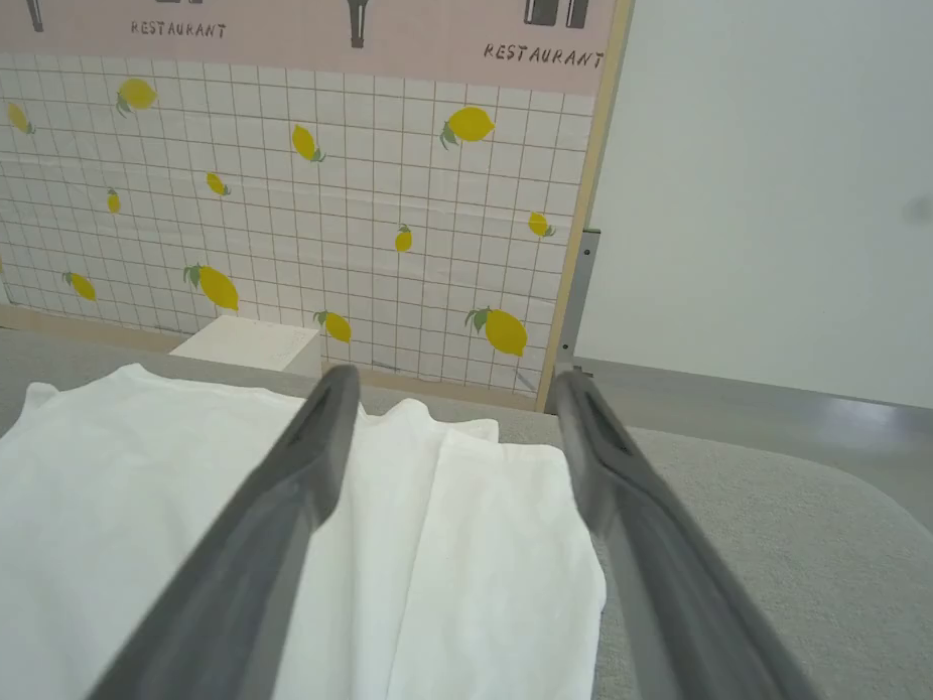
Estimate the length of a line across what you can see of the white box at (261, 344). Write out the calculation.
Real span ≈ 24.5 cm
Opposite edges: (196, 334), (320, 353)
Span in pixels = √((320 - 196)² + (353 - 334)²) = 125 px
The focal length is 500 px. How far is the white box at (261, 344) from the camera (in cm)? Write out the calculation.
Depth = focal length × real span / span in pixels = 500 × 24.5 / 125 = 98.0 cm
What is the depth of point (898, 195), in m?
0.851
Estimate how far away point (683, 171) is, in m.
0.904
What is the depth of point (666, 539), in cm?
6.9
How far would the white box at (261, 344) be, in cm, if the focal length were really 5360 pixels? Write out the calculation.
Depth = focal length × real span / span in pixels = 5360 × 24.5 / 125 = 1050.6 cm
